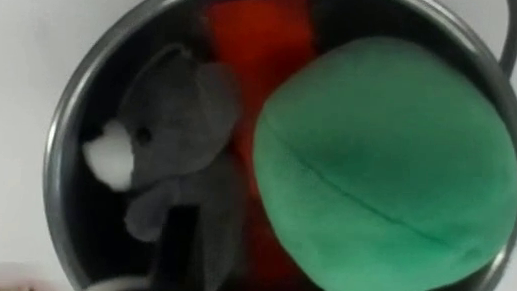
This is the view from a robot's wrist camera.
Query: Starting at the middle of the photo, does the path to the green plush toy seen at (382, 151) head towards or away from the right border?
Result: towards
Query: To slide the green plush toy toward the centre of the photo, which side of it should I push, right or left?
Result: right
